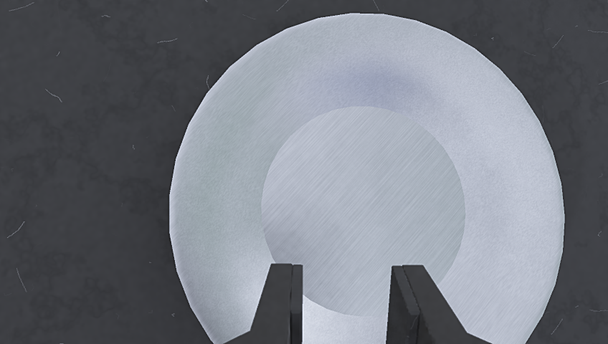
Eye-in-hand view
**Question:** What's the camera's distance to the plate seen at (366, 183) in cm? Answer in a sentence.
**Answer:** The plate seen at (366, 183) appears at a camera distance of 22.0 cm.

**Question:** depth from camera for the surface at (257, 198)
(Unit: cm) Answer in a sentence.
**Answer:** The camera depth at the surface at (257, 198) is 21.1 cm.

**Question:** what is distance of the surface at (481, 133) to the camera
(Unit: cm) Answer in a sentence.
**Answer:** The camera sees the surface at (481, 133) at a depth of 22.2 cm.

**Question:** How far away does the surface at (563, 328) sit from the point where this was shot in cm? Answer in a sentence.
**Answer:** As far as I can tell, the surface at (563, 328) is 22.9 cm from the camera.

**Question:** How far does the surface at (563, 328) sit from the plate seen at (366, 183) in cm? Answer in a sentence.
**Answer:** The distance from the plate seen at (366, 183) to the surface at (563, 328) is 12.6 cm.

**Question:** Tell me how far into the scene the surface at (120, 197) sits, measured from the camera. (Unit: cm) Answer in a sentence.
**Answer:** The surface at (120, 197) has a depth from the camera of 20.8 cm.

